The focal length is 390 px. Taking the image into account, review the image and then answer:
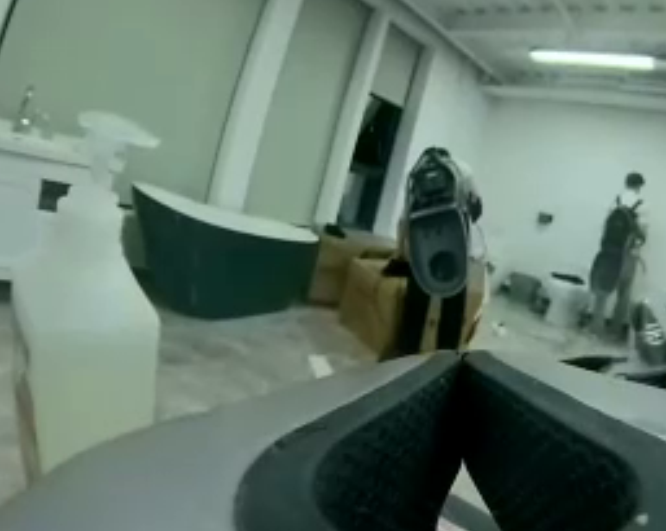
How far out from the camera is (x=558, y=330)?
11.225ft

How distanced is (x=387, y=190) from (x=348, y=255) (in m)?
1.471

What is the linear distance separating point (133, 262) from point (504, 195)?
3902 millimetres

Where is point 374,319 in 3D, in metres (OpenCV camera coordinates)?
(0.249, 0.342, 2.501)

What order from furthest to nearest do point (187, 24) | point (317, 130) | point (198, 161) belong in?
point (317, 130) > point (198, 161) > point (187, 24)

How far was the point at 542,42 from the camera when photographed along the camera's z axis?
311.5cm

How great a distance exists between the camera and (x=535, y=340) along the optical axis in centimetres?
308.9

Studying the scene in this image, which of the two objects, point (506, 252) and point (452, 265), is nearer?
point (452, 265)

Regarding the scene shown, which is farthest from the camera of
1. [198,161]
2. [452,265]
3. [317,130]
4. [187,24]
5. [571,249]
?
[571,249]

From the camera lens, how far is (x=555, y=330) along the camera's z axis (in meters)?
3.405

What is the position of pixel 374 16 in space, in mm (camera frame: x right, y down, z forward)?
(282, -2288, 3167)

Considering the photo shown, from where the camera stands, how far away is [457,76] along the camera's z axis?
396.8cm

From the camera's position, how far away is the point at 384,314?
2.410 m

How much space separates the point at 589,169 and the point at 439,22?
2379 mm

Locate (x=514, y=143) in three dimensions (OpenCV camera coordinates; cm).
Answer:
(219.0, -145.1, 426.4)

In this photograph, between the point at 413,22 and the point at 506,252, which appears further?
the point at 506,252

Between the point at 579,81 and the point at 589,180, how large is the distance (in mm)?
1177

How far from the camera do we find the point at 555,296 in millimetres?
3571

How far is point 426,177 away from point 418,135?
6.518 feet

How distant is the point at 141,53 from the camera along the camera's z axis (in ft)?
7.513

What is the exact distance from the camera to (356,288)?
8.836 feet

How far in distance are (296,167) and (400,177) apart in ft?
3.862
